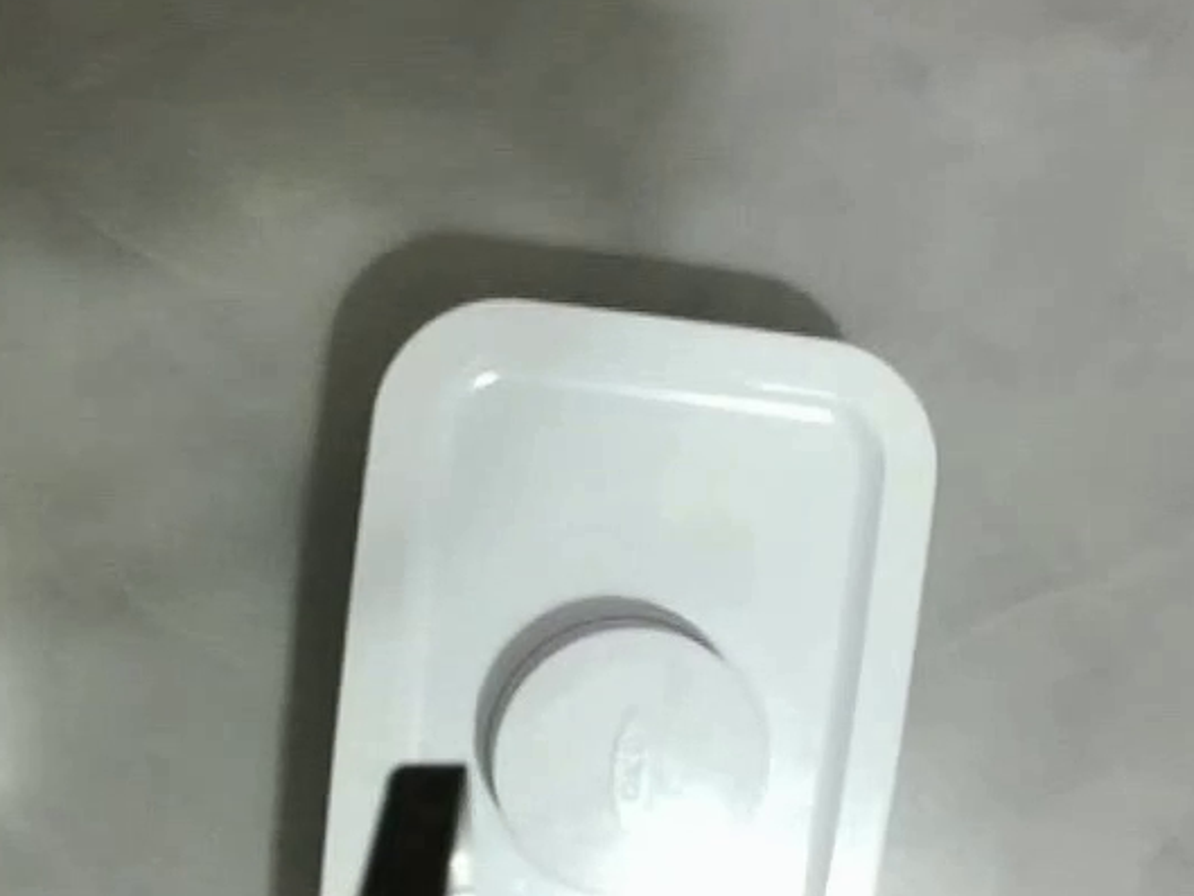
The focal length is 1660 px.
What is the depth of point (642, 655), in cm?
34.1
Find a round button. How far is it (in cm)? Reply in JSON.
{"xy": [626, 736], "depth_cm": 34.4}
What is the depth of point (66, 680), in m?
0.327
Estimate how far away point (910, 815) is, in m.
0.357
